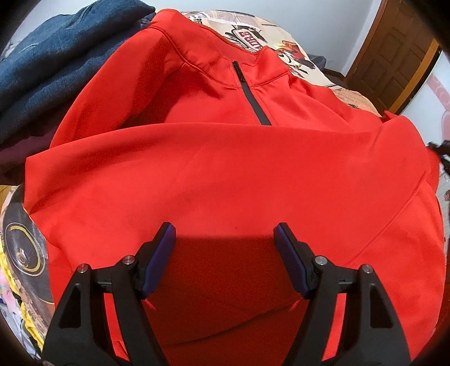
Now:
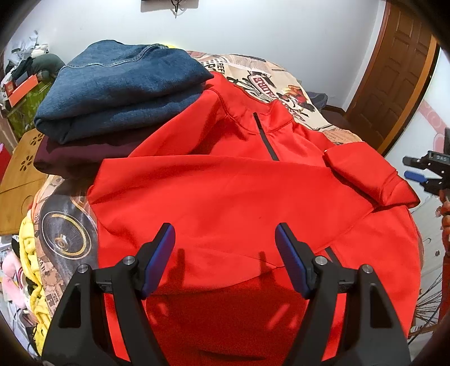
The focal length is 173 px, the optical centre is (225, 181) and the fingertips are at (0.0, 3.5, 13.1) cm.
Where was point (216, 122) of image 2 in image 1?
[167, 73]
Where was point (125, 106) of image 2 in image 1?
[39, 84]
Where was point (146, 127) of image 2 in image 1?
[67, 102]
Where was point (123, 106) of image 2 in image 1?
[37, 84]
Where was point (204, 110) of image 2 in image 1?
[136, 56]
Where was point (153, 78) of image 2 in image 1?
[65, 35]
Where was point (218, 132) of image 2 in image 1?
[175, 88]
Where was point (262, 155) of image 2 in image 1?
[245, 118]
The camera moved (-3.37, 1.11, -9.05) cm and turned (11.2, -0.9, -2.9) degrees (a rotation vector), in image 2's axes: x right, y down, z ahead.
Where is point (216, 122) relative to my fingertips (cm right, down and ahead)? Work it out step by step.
In image 1: (167, 73)
Lens distortion: too large to triangulate
Depth ≈ 23.9 cm
Right of the camera ≈ -1.2 cm
Down from the camera ≈ -8.5 cm
Offset = (right, down, depth) − fingertips = (-1.2, -8.5, 23.9) − (0.0, 3.5, 13.1) = (-1.2, -12.0, 10.8) cm
Would the fingertips close on that exact spot? no
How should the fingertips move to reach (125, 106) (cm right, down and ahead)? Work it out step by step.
In image 1: (39, 84)
Lens distortion: too large to triangulate
Depth ≈ 16.4 cm
Right of the camera ≈ -11.8 cm
Down from the camera ≈ -8.8 cm
Offset = (right, down, depth) − fingertips = (-11.8, -8.8, 16.4) − (0.0, 3.5, 13.1) = (-11.8, -12.3, 3.3) cm
Would the fingertips close on that exact spot? no
